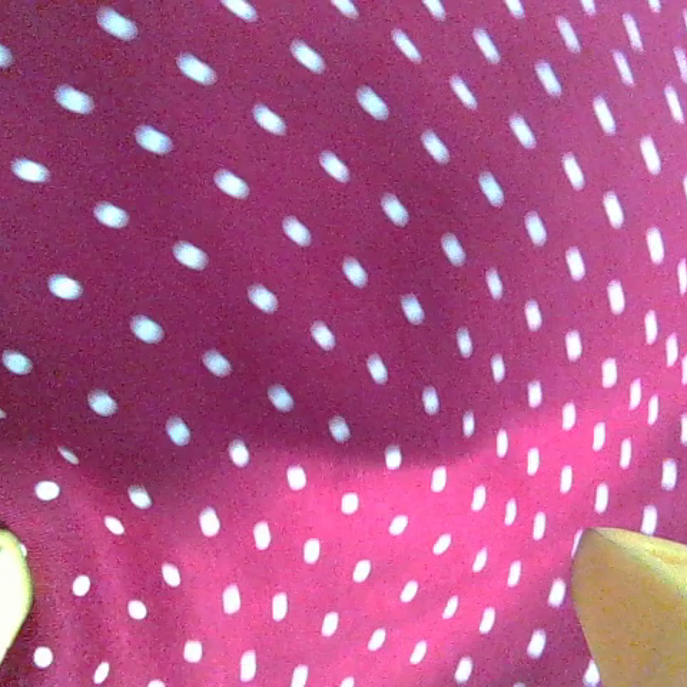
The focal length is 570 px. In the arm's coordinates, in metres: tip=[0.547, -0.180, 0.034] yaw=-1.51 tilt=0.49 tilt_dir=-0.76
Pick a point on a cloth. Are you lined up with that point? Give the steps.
Cloth: pixel (296, 286)
Where the gripper would land: (267, 523)
Offset right in the image ≈ 0.005 m
Offset up in the image ≈ 0.044 m
Image right, in the arm's axes = (cos(yaw), sin(yaw)) = (cos(-1.51), sin(-1.51)) = (0.061, -0.998)
Image up, in the arm's axes = (-sin(yaw), cos(yaw)) = (0.998, 0.061)
Move = offset right × image right + offset up × image up = 0.005 × (0.061, -0.998) + 0.044 × (0.998, 0.061) = (0.044, -0.002) m
Target = tip + move = (0.547, -0.180) + (0.044, -0.002) = (0.591, -0.182) m
Distance to move = √(0.044² + (-0.002)²) = 0.044 m
Lined up (within 0.02 m)? 0.044 ≥ 0.02, so no
